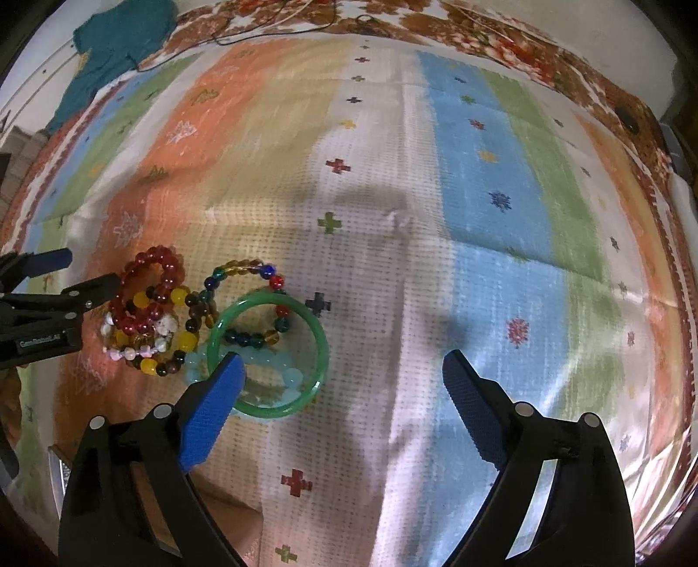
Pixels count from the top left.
Is the surface at (541, 381) out past 3 inches from the camera? Format: JSON

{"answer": true}

i need the depth for the surface at (547, 384)
(Unit: inches) Format: JSON

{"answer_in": 5.9}

Compute the depth of the surface at (138, 291) in camera coordinates. (Unit: inches) Format: JSON

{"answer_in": 6.5}

Given 9.7 inches, is the surface at (467, 435) nearer the camera than that? Format: JSON

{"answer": true}

Which sits further from the lens, the surface at (293, 142) or the surface at (315, 360)? Format: JSON

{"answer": "surface at (293, 142)"}

How far from the camera would you say the surface at (156, 367) is? (Unit: inches) Format: JSON

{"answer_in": 5.6}

